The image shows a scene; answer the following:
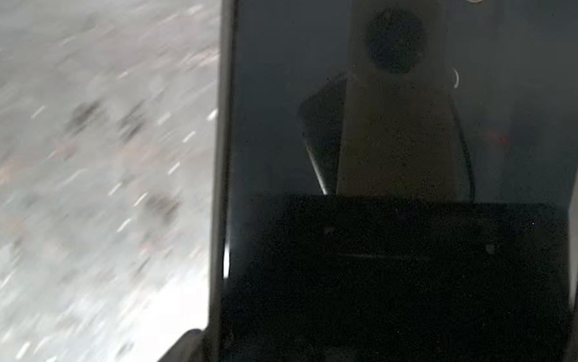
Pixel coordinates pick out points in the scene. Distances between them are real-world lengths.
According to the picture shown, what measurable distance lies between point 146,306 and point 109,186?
4.5cm

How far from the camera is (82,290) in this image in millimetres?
199

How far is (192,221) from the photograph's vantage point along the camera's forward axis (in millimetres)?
181

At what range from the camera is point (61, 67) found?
0.187 m

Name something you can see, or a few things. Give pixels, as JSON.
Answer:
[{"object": "cased phone", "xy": [428, 13]}]

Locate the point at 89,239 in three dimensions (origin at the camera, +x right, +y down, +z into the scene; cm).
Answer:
(-7.3, 1.8, 19.5)

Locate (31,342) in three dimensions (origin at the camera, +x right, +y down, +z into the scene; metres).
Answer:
(-0.096, 0.055, 0.209)

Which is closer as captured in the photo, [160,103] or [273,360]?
[273,360]

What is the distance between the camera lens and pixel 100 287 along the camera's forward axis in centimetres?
19.7

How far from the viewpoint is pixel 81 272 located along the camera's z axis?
198 mm

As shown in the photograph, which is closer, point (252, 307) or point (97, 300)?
point (252, 307)

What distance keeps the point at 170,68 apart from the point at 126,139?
1.22 inches

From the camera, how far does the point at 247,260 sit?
91 mm

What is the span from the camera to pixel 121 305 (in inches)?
7.69

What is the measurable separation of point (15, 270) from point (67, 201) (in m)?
0.034

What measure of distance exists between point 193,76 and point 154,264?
68mm

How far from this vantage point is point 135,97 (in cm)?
18.0

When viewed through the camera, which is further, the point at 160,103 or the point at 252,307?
the point at 160,103
